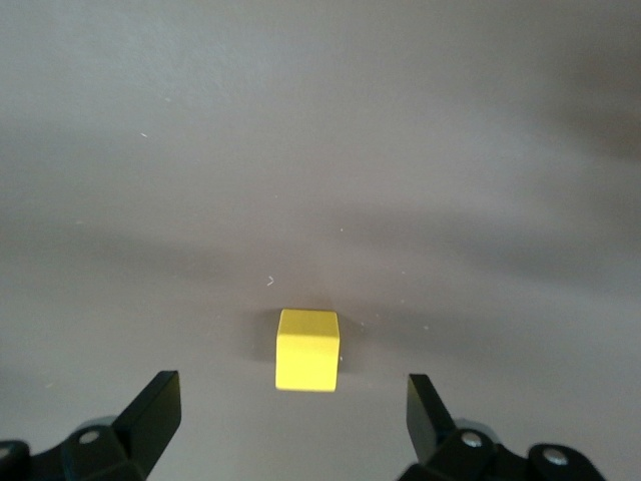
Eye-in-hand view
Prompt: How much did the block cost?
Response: Can't tell from a photo.

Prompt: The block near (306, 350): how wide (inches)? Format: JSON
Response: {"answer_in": 2.0}

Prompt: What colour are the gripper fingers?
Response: The gripper fingers are black.

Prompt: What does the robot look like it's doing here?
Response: It looks to be lining up its open gripper to pick up a block.

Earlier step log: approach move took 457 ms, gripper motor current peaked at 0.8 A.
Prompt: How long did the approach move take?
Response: 457 ms

